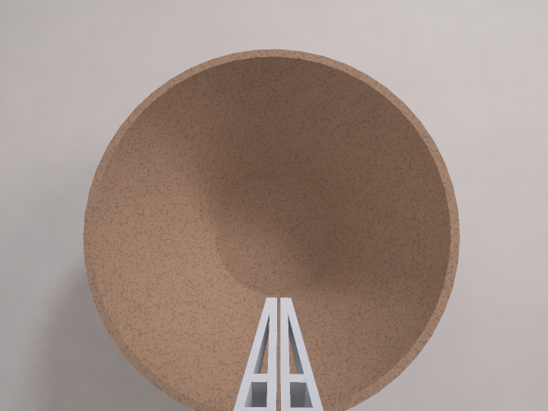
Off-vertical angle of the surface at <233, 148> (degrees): 44
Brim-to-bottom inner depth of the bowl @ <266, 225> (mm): 51
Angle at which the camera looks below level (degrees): 81
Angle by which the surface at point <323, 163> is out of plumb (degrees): 45
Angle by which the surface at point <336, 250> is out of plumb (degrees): 48
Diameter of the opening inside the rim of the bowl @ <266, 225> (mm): 141
